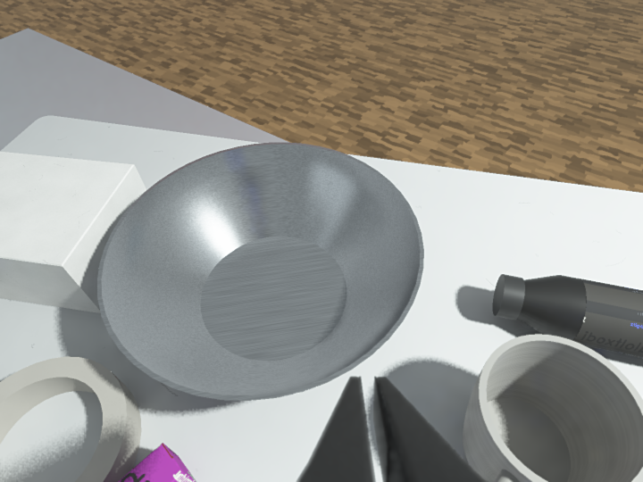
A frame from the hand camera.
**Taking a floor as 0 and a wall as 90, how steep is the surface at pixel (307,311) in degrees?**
0 deg

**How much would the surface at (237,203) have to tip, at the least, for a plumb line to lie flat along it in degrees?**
40 deg

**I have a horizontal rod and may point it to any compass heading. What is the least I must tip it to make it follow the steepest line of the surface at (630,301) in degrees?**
1 deg

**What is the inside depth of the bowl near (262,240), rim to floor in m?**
0.06 metres

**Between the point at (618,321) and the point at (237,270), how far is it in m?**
0.27 metres

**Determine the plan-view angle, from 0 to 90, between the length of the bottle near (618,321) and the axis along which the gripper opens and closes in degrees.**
15 deg

